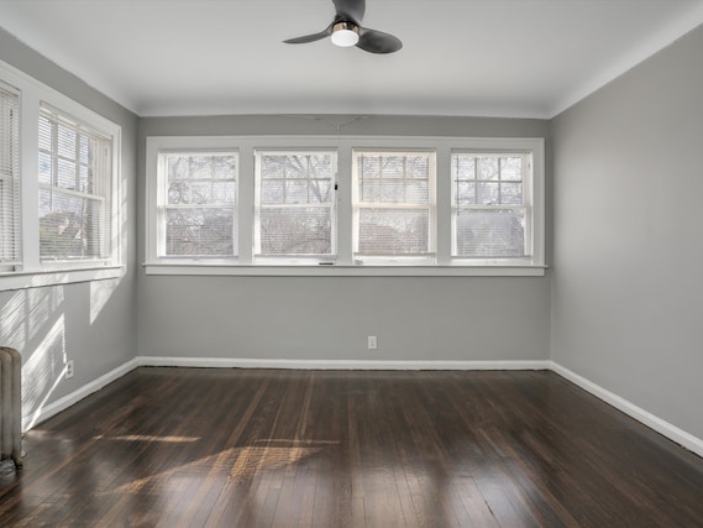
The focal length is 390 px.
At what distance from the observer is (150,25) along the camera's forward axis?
265 centimetres

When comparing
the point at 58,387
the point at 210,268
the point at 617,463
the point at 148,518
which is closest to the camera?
the point at 148,518

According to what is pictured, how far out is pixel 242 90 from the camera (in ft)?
12.1

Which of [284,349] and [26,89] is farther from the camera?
[284,349]

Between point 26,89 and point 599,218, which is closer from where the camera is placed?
point 26,89

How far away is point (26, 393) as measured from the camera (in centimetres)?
267

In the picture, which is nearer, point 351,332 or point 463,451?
point 463,451

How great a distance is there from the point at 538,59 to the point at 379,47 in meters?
1.51

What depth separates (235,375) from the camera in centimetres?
387

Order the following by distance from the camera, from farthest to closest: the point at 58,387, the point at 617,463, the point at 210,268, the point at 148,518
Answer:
the point at 210,268
the point at 58,387
the point at 617,463
the point at 148,518

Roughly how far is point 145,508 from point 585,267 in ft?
12.5

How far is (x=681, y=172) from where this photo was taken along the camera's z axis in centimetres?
264

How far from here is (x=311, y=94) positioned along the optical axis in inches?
149

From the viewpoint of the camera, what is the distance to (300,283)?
4089 millimetres

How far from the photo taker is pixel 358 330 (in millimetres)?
4108

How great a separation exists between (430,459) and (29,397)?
2.76 m

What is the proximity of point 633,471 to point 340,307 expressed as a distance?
2.63 m

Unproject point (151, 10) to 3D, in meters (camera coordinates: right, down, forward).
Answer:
(-1.29, -1.63, 2.48)

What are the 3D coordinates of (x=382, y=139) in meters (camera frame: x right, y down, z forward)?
(0.32, -1.31, 4.08)

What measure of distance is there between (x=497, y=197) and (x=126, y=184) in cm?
385

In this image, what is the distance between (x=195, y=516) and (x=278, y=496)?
1.28ft

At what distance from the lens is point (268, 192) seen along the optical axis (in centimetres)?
411

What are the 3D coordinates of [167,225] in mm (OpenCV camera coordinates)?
(-1972, -410, 4133)
